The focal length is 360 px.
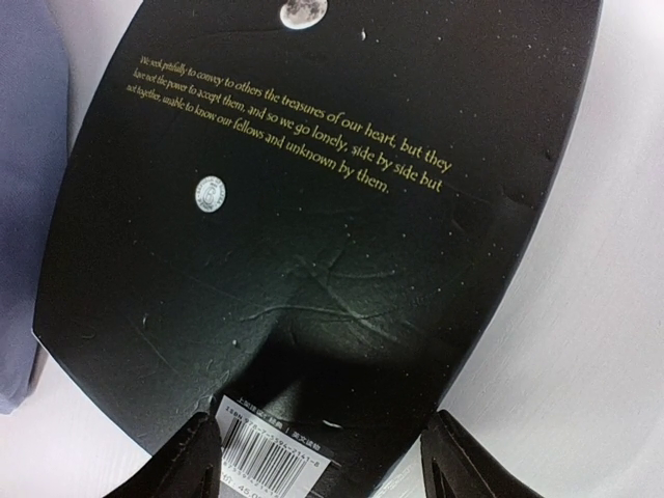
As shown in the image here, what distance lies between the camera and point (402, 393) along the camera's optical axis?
7.9 centimetres

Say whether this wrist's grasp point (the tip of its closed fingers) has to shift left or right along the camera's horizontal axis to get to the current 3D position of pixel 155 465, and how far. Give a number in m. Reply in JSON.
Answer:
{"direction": "left", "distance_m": 0.039}

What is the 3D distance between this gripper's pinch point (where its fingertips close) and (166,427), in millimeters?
52

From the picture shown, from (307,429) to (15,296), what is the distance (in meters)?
0.145

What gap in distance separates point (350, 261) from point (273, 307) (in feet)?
0.072

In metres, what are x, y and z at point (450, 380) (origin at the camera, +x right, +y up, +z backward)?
(0.030, -0.030, -0.077)

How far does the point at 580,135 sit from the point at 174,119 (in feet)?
0.382

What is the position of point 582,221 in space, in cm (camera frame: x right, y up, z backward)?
(7.2, 0.8, -8.2)

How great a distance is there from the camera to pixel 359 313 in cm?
8.0

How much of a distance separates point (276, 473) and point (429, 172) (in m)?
0.089

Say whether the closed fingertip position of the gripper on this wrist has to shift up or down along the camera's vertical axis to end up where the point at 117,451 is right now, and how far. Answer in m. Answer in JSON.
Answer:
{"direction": "down", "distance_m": 0.046}

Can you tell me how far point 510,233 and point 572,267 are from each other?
1.19 inches

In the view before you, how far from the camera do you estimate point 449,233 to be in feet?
0.246

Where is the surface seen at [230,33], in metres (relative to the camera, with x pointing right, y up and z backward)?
(-0.026, 0.061, -0.086)

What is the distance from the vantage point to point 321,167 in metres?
0.081

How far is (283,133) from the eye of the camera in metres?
0.083

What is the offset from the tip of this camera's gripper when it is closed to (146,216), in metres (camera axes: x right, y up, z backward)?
(-0.054, 0.061, -0.001)

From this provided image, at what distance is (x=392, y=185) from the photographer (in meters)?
0.078

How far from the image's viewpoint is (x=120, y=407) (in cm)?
10.1

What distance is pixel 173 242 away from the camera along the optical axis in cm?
9.2

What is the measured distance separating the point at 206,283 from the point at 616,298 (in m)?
0.115

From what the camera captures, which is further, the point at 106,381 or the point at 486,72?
the point at 106,381

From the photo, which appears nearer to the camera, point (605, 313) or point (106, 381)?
point (605, 313)

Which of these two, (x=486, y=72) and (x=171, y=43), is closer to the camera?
(x=486, y=72)

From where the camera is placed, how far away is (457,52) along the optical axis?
0.236 ft
